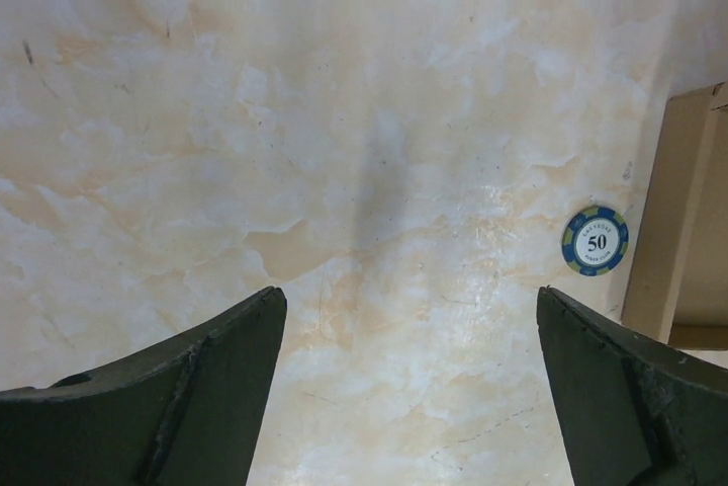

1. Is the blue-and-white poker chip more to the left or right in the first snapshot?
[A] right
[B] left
A
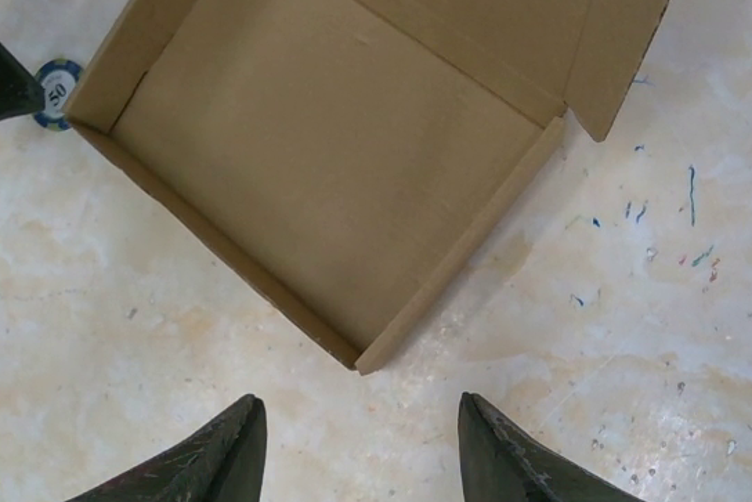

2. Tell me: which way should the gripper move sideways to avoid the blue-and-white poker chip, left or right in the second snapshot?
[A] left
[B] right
B
